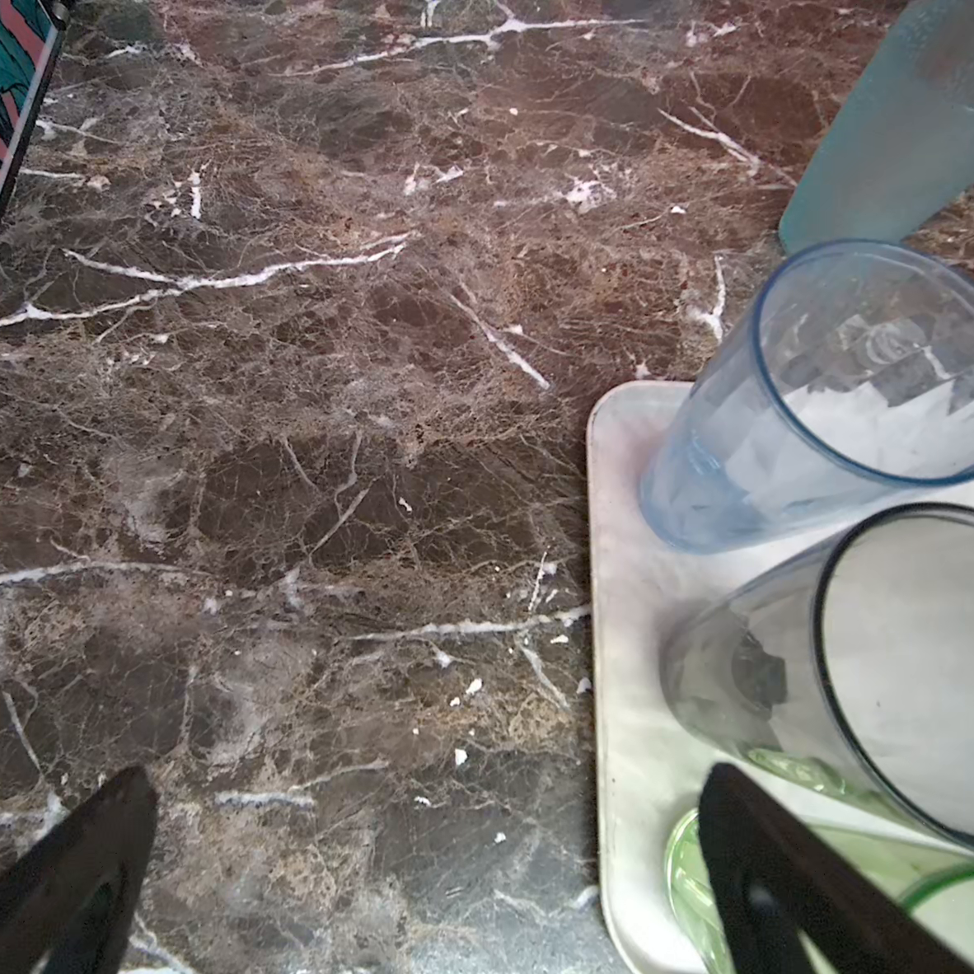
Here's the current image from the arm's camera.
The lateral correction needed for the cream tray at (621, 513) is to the right.
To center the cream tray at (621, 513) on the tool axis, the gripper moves 11.3 cm to the right and 6.4 cm down.
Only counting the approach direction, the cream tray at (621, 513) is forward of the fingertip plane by 20.0 cm.
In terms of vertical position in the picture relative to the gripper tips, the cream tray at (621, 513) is further up.
